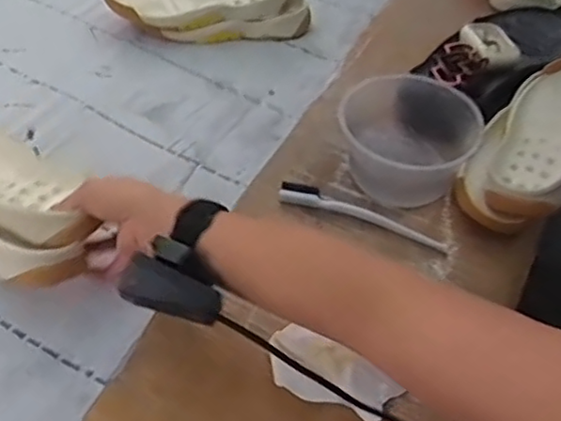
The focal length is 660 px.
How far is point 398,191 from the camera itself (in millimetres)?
618

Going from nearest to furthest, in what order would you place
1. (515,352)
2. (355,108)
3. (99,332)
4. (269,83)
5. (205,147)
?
(515,352) → (99,332) → (355,108) → (205,147) → (269,83)

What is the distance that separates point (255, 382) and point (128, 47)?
520 millimetres

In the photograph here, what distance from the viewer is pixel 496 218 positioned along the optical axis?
61.9cm

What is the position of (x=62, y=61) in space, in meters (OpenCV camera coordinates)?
(-0.271, -0.186, 0.839)

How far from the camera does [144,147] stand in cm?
74.5

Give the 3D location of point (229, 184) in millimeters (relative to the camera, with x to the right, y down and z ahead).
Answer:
(-54, -28, 715)

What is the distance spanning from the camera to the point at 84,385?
55.3 cm

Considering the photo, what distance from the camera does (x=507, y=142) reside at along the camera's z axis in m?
0.661

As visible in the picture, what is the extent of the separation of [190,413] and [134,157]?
0.329 metres

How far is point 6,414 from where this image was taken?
53.5 cm

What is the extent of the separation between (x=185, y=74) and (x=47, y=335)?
38.1 centimetres

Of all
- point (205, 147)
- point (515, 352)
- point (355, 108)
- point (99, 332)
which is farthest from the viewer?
point (205, 147)

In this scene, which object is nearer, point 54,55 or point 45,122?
point 45,122

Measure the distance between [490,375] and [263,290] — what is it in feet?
0.529

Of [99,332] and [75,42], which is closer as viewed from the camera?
[99,332]

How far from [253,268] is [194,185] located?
0.281m

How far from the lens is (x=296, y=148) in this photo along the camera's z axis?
0.691 meters

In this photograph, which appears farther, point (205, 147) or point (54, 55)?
point (54, 55)

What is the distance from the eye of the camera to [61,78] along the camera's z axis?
0.815m

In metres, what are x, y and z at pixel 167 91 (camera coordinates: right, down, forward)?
(-0.135, -0.143, 0.802)

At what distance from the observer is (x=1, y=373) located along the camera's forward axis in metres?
0.559

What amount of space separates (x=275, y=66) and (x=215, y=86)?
0.284 feet
